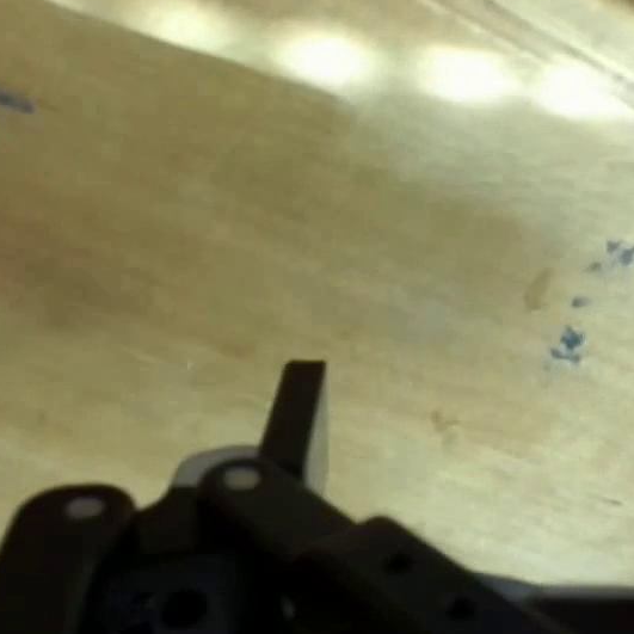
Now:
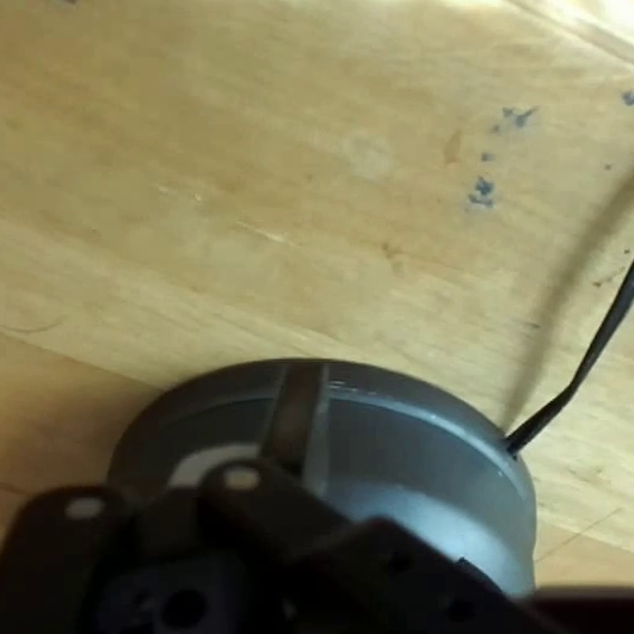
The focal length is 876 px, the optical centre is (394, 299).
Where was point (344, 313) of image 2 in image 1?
[376, 500]
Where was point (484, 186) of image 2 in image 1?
[571, 338]
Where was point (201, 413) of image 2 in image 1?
out of view
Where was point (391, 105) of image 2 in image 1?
[462, 241]
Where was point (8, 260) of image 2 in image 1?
out of view
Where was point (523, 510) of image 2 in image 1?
out of view
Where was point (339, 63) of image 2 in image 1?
[399, 189]
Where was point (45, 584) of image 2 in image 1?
on the gripper
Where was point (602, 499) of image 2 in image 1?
out of view
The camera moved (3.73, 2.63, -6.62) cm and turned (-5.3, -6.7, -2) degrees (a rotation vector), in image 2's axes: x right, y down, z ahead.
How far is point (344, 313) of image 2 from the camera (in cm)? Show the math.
Match in image 1: (376, 500)
Lens distortion: small
Without the rotation = (376, 500) rotated by (5.3, 6.7, 2) degrees = (473, 418)
Parallax in x = 473 − 344 = 129 px
Pixels from centre = 473 − 394 = 79 px
Depth = (focal length × move right − pixels from centre × move ahead) / parallax = (876 × 3.73 − 79 × (-6.62)) / 129 = (3267.48 − (-522.98)) / 129 = 3790.46 / 129 = 29.4 cm
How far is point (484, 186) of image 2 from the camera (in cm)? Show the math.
Match in image 1: (571, 338)
Lens distortion: small
Without the rotation = (571, 338) rotated by (5.3, 6.7, 2) degrees = (681, 265)
Parallax in x = 681 − 484 = 197 px
Pixels from centre = 681 − 394 = 287 px
Depth = (focal length × move right − pixels from centre × move ahead) / parallax = (876 × 3.73 − 287 × (-6.62)) / 197 = (3267.48 − (-1899.94)) / 197 = 5167.42 / 197 = 26.2 cm
